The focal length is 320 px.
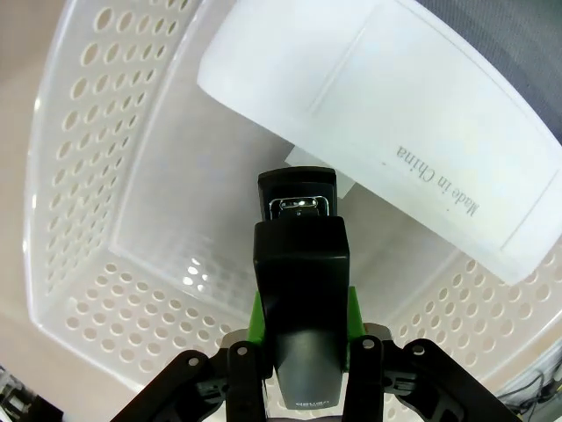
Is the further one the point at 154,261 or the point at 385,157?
the point at 154,261

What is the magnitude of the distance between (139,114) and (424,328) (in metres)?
0.193

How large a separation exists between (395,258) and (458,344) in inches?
2.38

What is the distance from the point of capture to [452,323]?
148 mm

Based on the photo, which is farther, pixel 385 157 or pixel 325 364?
pixel 325 364

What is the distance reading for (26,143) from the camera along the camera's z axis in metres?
0.160

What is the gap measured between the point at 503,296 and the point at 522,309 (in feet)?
0.046

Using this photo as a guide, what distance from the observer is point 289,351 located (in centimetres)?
10.7

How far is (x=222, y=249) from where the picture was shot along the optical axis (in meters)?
0.181

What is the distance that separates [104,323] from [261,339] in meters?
0.103

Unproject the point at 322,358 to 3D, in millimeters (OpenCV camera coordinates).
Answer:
(15, 53, 110)

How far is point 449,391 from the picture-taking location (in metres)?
0.075

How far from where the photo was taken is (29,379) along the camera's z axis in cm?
35.0

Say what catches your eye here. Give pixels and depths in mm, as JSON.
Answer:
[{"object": "black stapler", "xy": [299, 256], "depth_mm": 86}, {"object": "lattice wall", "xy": [77, 193], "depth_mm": 123}]

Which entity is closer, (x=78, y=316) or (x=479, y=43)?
(x=479, y=43)

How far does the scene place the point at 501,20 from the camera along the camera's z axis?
0.338ft

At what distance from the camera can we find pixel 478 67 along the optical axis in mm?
61

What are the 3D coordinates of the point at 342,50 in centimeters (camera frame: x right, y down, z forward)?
(1.4, -3.7, 6.3)
